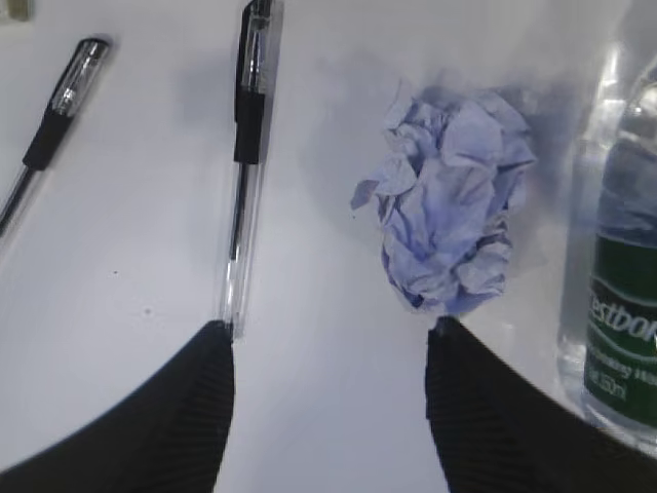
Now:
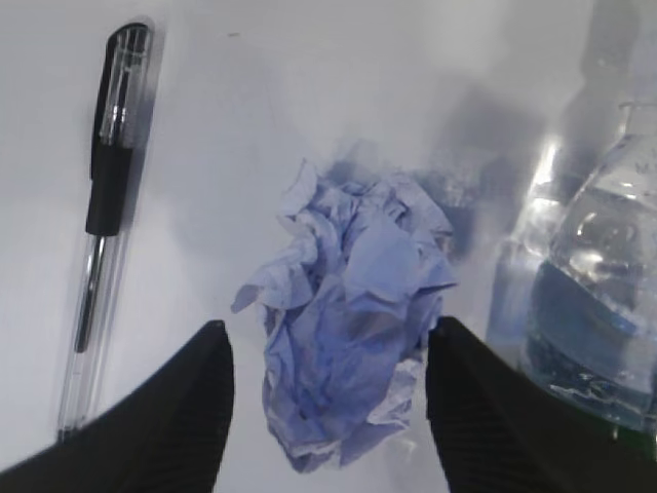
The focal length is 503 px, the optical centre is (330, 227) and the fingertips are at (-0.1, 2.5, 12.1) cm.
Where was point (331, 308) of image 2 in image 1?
[432, 181]
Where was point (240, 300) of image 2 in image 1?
[358, 196]
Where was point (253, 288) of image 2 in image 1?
[367, 183]
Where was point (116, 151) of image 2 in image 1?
[253, 96]
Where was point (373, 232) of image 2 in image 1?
[463, 114]
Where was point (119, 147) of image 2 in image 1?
[256, 92]
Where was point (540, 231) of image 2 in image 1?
[610, 128]
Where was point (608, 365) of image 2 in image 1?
out of view
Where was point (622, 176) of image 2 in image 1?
out of view
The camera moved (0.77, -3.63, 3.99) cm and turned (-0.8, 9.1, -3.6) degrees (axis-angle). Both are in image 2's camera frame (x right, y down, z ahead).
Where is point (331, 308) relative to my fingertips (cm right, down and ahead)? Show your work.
Match in image 1: (432, 181)
Lens distortion: small
Without the rotation = (432, 181) rotated by (0.8, -9.1, 3.6) degrees = (354, 179)
Disparity in y = 179 − 308 = -129 px
Pixels from centre = 179 − 227 = -48 px
Depth = (focal length × move down − pixels from centre × move ahead) / disparity = (503 × (-3.63) − (-48) × 3.99) / (-129) = (-1825.89 − (-191.52)) / (-129) = -1634.37 / (-129) = 12.7 cm
Right of the camera = (x − centre x) × depth / focal length = (331 − 330) × 12.7 / 503 = 0.0 cm
Down from the camera = (y − centre y) × depth / focal length = (308 − 227) × 12.7 / 503 = 2.0 cm
From the fingertips = (right, down, depth) − fingertips = (0.0, 2.0, 12.7) − (-0.1, 2.5, 12.1) = (0.1, -0.5, 0.6) cm
Between the fingers? maybe
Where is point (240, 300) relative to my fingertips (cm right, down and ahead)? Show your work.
Match in image 1: (358, 196)
Lens distortion: small
Without the rotation = (358, 196) rotated by (0.8, -9.1, 3.6) degrees = (280, 188)
Disparity in y = 188 − 300 = -112 px
Pixels from centre = 188 − 227 = -39 px
Depth = (focal length × move down − pixels from centre × move ahead) / disparity = (503 × (-3.63) − (-39) × 3.99) / (-112) = (-1825.89 − (-155.61)) / (-112) = -1670.28 / (-112) = 14.9 cm
Right of the camera = (x − centre x) × depth / focal length = (240 − 330) × 14.9 / 503 = -2.7 cm
Down from the camera = (y − centre y) × depth / focal length = (300 − 227) × 14.9 / 503 = 2.2 cm
From the fingertips = (right, down, depth) − fingertips = (-2.7, 2.2, 14.9) − (-0.1, 2.5, 12.1) = (-2.6, -0.3, 2.8) cm
Between the fingers? no
